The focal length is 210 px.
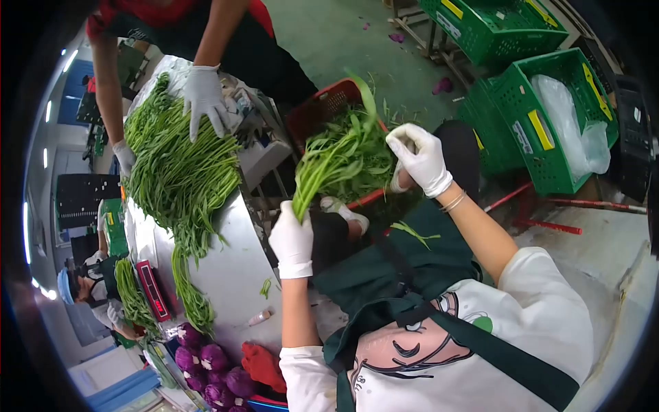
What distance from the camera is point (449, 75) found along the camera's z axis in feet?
3.284

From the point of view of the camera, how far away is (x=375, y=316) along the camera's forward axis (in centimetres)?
29.2

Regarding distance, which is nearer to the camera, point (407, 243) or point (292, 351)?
point (292, 351)

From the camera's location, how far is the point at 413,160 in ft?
0.986

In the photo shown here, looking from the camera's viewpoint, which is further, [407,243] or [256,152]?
[256,152]

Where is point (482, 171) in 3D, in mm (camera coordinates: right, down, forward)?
(747, -207, 957)

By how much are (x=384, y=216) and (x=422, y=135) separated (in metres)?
0.916

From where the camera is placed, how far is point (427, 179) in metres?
0.307

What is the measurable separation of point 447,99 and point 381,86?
420 millimetres

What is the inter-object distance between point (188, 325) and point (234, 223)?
1.676 feet

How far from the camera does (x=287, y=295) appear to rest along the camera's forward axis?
341mm

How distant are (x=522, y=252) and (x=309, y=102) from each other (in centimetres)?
106.9

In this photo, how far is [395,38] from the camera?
3.564 feet

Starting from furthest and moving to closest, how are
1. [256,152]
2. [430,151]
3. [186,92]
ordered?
[256,152], [186,92], [430,151]

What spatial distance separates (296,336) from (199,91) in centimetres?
53.6

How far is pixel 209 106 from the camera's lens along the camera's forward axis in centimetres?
35.0

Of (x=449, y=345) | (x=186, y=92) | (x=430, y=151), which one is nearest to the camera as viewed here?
(x=449, y=345)

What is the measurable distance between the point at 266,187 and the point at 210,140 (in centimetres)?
76.2

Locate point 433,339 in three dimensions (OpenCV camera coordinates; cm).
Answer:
(10.8, 15.8, 20.4)

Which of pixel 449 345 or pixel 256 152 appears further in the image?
pixel 256 152

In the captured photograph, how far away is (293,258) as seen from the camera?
33.9cm

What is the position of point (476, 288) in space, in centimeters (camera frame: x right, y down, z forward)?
(18.7, 11.2, 24.1)

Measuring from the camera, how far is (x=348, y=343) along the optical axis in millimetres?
262
